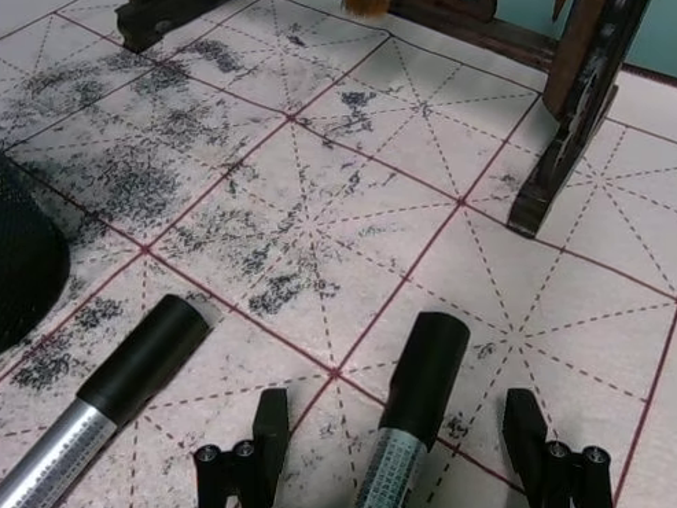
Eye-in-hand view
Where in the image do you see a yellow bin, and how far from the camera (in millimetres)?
There isn't a yellow bin in this view.
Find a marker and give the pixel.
(426, 350)
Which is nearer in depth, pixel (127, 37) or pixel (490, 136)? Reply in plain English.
Going with pixel (490, 136).
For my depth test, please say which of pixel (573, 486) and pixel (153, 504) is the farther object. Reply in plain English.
Pixel (153, 504), it's more distant.
